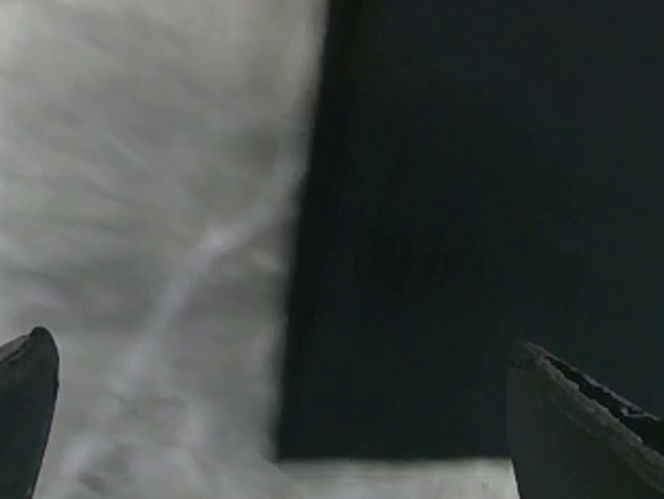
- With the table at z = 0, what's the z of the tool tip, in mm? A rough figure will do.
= 80
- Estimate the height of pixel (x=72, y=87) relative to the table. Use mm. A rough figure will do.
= 0
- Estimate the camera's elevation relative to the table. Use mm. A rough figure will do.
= 213
